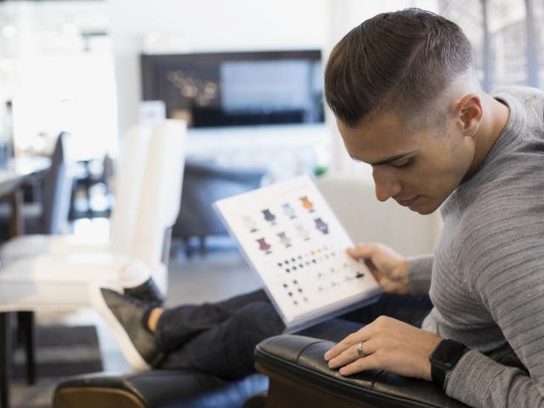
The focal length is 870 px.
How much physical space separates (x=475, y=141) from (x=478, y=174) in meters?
0.04

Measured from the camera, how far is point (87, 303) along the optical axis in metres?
2.68

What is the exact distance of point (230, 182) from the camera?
6.35 metres

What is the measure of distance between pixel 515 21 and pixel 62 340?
11.5 feet

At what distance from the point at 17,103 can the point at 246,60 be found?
511 cm

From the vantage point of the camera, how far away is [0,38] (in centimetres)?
1295

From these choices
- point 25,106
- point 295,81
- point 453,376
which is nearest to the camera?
point 453,376

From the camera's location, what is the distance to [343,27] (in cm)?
520

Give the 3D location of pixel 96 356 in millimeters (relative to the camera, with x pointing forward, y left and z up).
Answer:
(3604, 729, -631)

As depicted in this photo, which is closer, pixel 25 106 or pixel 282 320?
pixel 282 320

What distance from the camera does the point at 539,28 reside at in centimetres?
562

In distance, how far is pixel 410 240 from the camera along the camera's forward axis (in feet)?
9.37

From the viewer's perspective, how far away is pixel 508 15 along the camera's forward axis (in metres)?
5.58

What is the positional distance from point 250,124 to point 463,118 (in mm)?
7214

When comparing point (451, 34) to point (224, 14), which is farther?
point (224, 14)

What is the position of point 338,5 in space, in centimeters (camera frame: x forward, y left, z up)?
(524, -40, 120)

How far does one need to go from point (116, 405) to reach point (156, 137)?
1136mm

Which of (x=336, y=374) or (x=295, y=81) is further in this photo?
(x=295, y=81)

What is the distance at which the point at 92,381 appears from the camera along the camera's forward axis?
1.79m

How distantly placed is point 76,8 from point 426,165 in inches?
492

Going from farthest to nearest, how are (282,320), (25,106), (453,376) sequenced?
(25,106) > (282,320) > (453,376)

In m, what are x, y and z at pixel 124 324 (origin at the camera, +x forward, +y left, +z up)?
(2.01, 0.34, -0.28)

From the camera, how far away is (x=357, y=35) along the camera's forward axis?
3.65 feet
